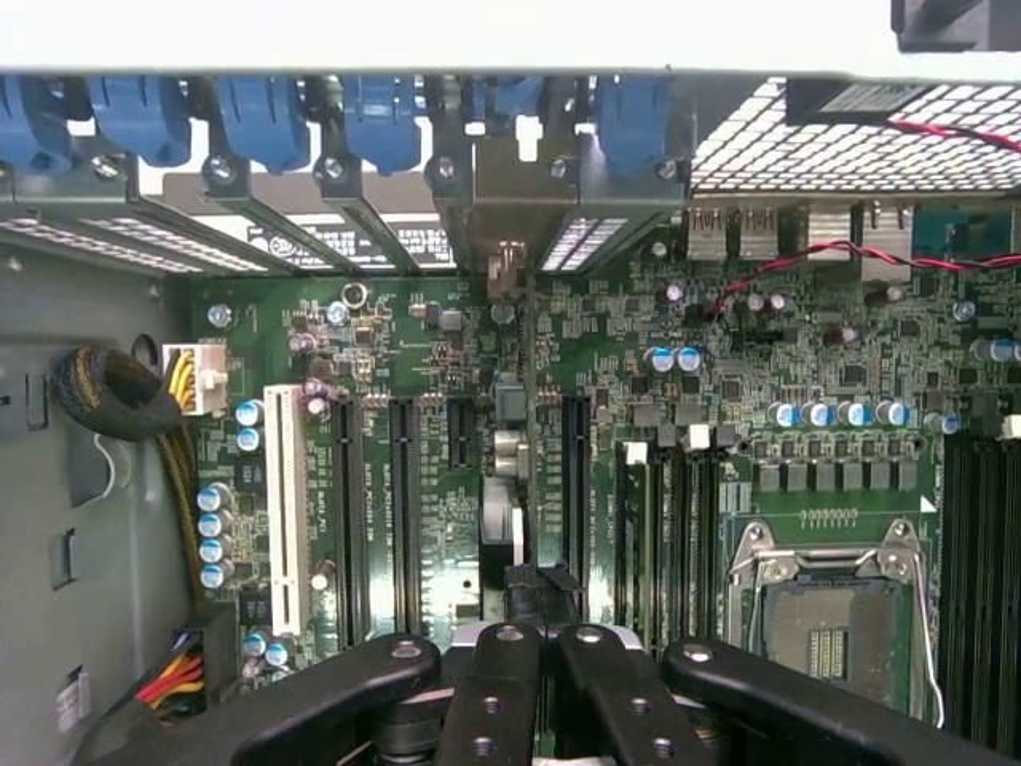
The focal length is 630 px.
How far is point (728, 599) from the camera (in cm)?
23.2
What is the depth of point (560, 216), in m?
0.126
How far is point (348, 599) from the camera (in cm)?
22.6
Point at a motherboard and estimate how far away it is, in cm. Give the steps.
Position in the image: (725, 463)
Edge pixels: (198, 440), (944, 475)
Span in pixels = sqrt((944 - 198)**2 + (475 - 440)**2) = 747 px
Actual span ~ 27.4 cm
Distance = focal length * actual span / span in pixels = 630 * 27.4 / 747 = 23.1 cm
